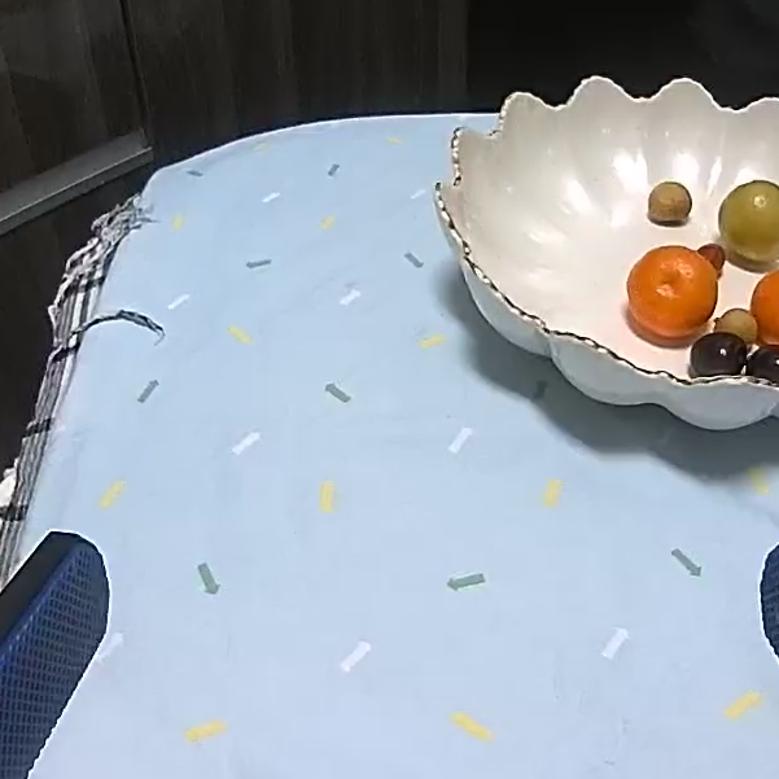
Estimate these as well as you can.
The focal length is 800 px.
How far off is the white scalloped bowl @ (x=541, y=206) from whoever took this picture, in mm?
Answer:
Looks like 471 millimetres.
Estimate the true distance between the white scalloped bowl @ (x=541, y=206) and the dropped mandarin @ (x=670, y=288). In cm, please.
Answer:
About 11.7 centimetres apart.
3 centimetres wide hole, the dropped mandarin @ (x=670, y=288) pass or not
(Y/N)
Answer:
N
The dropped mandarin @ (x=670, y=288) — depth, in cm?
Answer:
The depth is 37.9 centimetres.
